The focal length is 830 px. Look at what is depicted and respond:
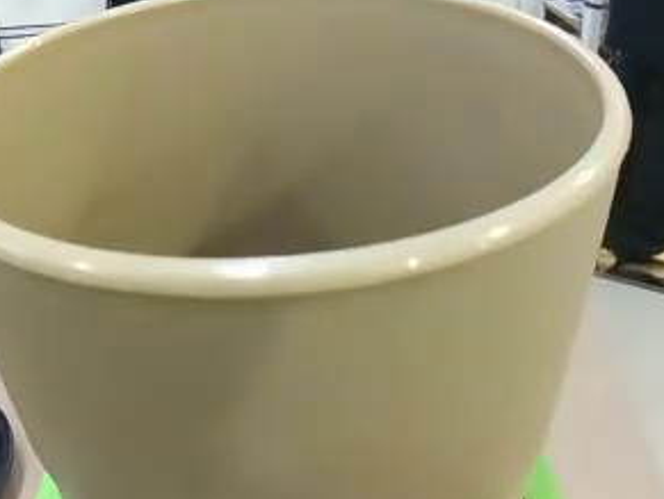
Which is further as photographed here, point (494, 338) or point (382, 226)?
point (382, 226)

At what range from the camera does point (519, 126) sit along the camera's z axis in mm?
105

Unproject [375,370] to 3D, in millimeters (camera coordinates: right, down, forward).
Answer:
(4, 10, 67)

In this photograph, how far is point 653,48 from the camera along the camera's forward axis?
1.84 m

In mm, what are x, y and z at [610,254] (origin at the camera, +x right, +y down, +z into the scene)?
(764, 13, 2185)

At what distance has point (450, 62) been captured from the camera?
111 mm

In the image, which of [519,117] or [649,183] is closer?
[519,117]

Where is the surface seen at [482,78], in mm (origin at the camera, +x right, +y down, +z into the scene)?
(20, -23, 108)

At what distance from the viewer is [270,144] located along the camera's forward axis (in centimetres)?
12.5

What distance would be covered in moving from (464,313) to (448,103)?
5.3 centimetres

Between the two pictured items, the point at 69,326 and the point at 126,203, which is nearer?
the point at 69,326

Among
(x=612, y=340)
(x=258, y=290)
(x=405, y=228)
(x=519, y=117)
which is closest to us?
(x=258, y=290)

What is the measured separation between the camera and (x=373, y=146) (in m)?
0.12

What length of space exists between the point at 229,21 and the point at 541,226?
0.07 m

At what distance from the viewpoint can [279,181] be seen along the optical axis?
0.13m

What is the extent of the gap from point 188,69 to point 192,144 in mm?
11

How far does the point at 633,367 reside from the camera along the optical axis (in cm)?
183.3

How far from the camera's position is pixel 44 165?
10.5 centimetres

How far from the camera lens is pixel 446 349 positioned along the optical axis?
0.07 meters

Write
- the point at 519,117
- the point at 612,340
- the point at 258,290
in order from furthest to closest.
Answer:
the point at 612,340 > the point at 519,117 > the point at 258,290

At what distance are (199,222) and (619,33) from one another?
2032mm

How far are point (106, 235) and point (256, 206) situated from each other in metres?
0.03
